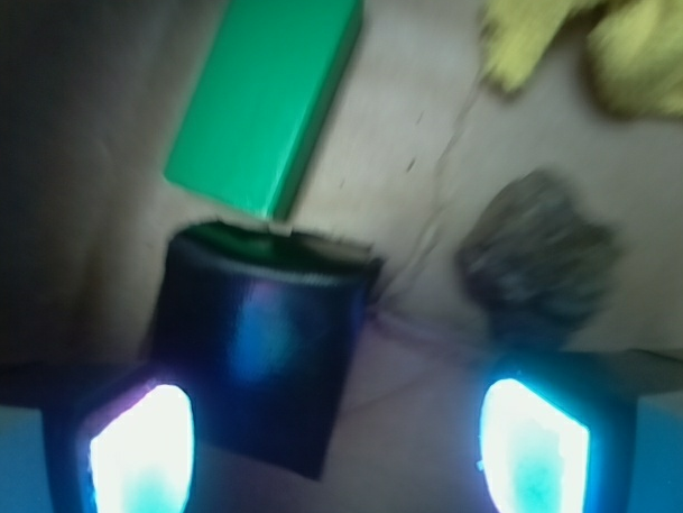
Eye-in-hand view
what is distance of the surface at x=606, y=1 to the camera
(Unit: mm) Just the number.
73

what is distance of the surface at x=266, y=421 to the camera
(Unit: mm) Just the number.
72

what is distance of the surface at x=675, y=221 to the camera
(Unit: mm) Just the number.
94

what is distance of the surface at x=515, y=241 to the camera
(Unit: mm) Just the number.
75

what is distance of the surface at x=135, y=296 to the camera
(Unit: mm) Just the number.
97

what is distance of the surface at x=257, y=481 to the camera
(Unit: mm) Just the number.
96

